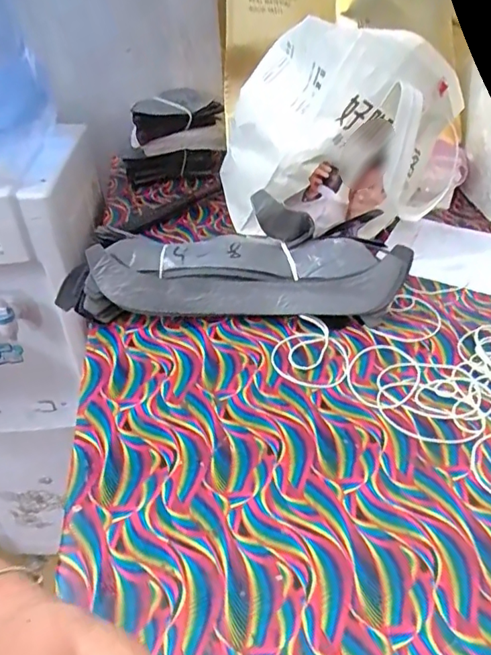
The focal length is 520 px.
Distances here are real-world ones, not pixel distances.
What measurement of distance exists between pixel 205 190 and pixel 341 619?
2.023ft

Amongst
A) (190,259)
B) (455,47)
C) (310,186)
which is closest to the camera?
(190,259)

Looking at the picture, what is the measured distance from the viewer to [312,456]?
1.301 feet

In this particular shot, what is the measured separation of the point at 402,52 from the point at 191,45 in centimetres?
46.9

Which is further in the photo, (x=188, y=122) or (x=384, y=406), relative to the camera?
(x=188, y=122)

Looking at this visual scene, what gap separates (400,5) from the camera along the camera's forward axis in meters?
0.730

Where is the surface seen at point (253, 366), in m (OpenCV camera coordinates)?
(0.008, 0.036, 0.479)

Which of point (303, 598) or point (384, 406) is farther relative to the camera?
point (384, 406)

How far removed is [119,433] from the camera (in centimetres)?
41.6

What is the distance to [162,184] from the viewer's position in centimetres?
80.7

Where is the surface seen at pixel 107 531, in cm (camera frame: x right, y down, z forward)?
(-9.3, 13.8, 35.2)

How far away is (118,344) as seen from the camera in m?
0.505

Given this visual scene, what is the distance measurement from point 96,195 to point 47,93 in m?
0.144

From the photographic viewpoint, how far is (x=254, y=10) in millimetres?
735

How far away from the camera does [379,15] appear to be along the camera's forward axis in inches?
29.98

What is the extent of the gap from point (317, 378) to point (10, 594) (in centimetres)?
29.1

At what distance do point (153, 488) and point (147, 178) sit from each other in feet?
1.849

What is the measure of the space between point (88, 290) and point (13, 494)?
1.852ft

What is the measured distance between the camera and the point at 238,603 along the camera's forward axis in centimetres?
31.5

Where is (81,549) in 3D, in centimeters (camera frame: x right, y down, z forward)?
(-10.9, 14.8, 34.5)

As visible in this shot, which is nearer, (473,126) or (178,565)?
(178,565)

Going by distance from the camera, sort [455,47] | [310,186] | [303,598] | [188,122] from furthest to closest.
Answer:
[188,122] > [455,47] > [310,186] > [303,598]

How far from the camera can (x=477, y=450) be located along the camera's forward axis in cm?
40.1
